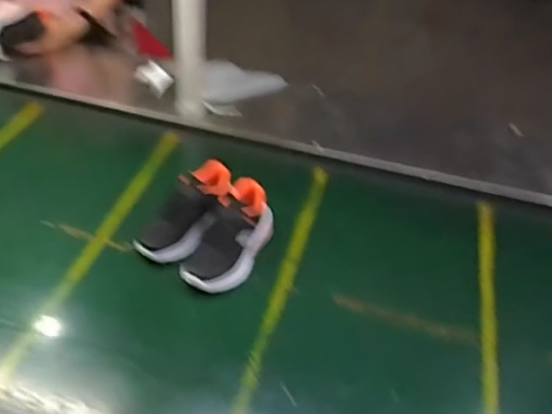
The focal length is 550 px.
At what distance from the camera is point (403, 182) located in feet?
3.829

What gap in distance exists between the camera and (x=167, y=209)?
0.998 m

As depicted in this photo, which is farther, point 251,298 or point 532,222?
point 532,222

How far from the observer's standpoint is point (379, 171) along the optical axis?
1180 millimetres

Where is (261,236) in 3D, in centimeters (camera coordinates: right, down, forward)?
(-2.8, 5.5, 99.0)

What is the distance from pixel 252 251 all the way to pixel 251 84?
21.00 inches

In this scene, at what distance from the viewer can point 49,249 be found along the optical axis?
98.3 cm

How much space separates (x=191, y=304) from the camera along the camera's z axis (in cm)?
89.8

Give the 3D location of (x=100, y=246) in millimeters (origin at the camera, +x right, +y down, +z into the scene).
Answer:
(-315, 71, 961)

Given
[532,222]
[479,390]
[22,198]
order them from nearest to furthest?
[479,390] → [22,198] → [532,222]

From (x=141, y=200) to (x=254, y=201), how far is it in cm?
22.2

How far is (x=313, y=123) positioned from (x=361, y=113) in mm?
338

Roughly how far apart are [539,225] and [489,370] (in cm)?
48.2

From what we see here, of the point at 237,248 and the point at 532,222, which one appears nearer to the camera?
the point at 237,248

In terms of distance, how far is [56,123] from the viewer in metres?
1.281

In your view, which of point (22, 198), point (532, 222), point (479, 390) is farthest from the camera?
point (532, 222)

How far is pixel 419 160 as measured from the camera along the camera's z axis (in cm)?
149.5

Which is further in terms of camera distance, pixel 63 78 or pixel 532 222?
pixel 63 78

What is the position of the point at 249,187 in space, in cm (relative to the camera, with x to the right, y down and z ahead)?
(-4.9, -3.4, 98.5)

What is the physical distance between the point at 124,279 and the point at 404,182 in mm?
604

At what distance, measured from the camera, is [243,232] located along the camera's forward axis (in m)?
0.943

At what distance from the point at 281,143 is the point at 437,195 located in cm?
34.3

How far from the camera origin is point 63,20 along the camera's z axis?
1421 mm
